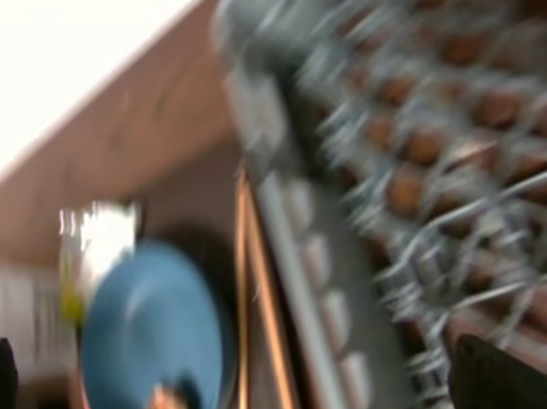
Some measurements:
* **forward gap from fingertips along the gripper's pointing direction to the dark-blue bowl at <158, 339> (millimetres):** 309
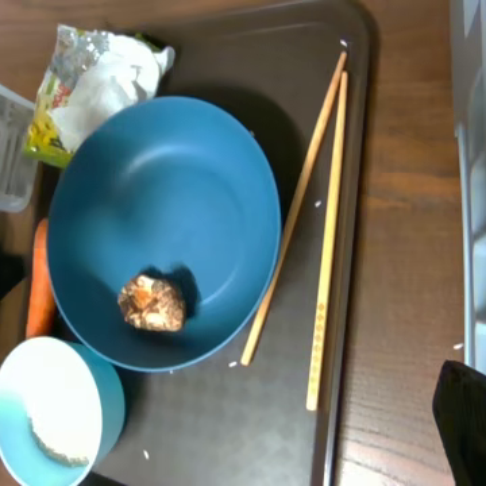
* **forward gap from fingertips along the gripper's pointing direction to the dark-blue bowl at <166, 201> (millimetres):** 281
